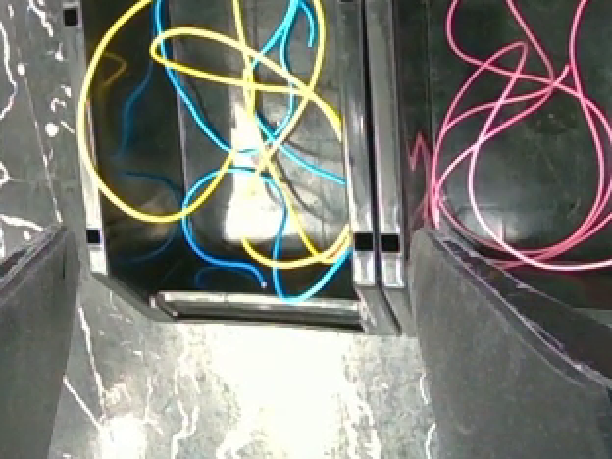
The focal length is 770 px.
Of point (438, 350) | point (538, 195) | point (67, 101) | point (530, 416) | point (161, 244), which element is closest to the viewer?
point (530, 416)

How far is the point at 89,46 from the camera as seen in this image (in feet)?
0.961

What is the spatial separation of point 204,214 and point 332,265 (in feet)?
0.270

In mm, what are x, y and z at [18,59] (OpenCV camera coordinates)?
(-152, -89, 389)

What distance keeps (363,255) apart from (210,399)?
166 mm

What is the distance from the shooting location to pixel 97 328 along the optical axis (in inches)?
16.51

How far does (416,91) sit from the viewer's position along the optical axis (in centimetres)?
30.2

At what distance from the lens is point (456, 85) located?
1.088ft

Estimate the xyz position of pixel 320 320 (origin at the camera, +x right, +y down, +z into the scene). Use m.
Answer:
(0.006, 0.038, 0.333)

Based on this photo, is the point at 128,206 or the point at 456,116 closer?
the point at 128,206

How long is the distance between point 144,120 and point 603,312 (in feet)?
0.672

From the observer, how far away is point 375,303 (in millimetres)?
301

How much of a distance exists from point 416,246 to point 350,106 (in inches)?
5.14

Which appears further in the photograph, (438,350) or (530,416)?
(438,350)

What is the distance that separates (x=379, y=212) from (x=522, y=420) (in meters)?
0.185

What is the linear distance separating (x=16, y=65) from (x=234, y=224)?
0.145 metres

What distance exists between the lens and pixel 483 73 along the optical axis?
1.074 feet

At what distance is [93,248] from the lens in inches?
12.38

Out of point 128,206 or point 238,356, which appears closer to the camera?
point 128,206

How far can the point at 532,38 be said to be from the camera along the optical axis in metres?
0.317

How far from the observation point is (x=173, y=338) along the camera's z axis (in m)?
0.407

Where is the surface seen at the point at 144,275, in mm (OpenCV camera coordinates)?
(-73, 20, 344)

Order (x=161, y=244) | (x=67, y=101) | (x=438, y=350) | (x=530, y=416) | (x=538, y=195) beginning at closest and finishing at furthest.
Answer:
(x=530, y=416), (x=438, y=350), (x=538, y=195), (x=161, y=244), (x=67, y=101)
